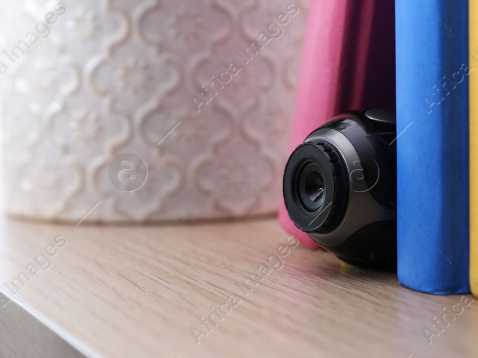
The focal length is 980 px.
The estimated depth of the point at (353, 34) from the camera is 34 cm.
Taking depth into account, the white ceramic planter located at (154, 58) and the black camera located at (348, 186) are 12 cm apart.
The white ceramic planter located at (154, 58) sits 39 cm from the camera.
